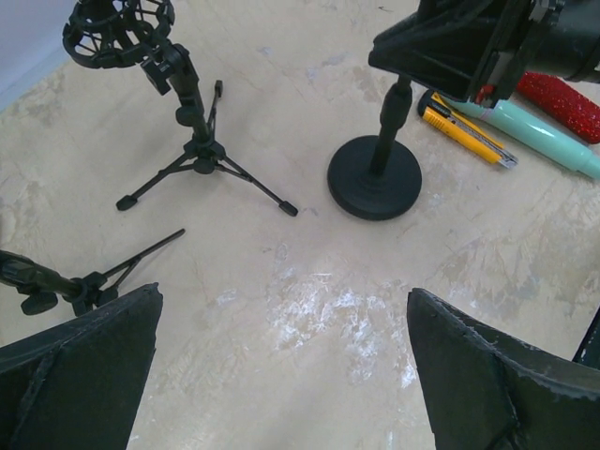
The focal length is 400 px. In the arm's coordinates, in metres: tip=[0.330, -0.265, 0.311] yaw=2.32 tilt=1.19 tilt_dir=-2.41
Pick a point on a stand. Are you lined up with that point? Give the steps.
Stand: at (373, 169)
Where the gripper would land, going straight down: (283, 345)
Offset right in the image ≈ 0.097 m
Offset up in the image ≈ 0.190 m
Image right, in the arm's axes = (cos(yaw), sin(yaw)) = (cos(2.32), sin(2.32)) = (-0.681, 0.732)
Image up, in the arm's axes = (-sin(yaw), cos(yaw)) = (-0.732, -0.681)
Move = offset right · image right + offset up · image up = 0.097 · (-0.681, 0.732) + 0.190 · (-0.732, -0.681) = (-0.205, -0.058) m
Target = tip + move = (0.330, -0.265) + (-0.205, -0.058) = (0.125, -0.323) m
Length of the move = √((-0.205)² + (-0.058)²) = 0.213 m
Lined up (within 0.02 m)? 0.213 ≥ 0.02, so no
